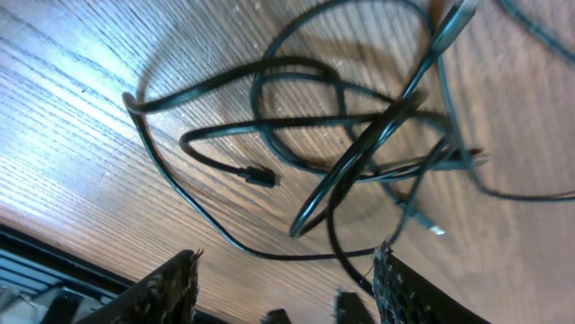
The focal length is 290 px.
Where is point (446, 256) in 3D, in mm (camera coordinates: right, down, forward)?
(167, 99, 307)

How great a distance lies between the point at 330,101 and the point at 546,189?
0.207 m

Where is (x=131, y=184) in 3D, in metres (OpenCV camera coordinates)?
(-0.120, 0.017, 0.223)

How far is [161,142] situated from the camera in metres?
0.197

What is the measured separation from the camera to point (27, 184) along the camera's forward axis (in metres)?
0.219

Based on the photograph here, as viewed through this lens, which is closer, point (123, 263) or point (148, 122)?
point (148, 122)

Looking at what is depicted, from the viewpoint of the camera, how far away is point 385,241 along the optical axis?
0.283m

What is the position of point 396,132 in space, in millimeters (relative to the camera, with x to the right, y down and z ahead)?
(73, -20, 198)

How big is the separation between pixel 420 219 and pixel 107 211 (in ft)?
0.889

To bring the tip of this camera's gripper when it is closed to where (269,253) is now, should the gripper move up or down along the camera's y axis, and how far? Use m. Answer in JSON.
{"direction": "down", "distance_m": 0.056}

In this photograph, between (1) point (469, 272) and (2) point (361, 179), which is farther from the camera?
(1) point (469, 272)

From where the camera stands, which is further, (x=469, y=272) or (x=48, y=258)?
(x=469, y=272)

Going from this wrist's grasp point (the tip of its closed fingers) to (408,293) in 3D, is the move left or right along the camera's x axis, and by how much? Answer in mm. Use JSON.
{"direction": "right", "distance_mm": 30}

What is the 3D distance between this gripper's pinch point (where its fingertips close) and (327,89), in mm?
114

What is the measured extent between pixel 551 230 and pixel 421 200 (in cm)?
15.1

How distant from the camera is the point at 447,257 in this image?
0.308 metres

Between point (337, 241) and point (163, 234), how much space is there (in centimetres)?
16.1

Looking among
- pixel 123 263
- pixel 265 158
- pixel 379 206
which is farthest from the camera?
pixel 123 263

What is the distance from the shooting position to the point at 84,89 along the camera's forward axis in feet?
0.560

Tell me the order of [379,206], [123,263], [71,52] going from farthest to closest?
[123,263] > [379,206] > [71,52]

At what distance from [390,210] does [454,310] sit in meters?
0.201

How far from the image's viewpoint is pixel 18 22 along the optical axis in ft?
0.480

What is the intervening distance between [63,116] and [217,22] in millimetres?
119

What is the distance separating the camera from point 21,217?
0.244 meters

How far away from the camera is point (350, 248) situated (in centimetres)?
29.1

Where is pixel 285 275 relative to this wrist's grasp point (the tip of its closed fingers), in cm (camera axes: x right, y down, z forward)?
(-0.3, 9.1, 22.7)

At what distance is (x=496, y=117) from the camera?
192 millimetres
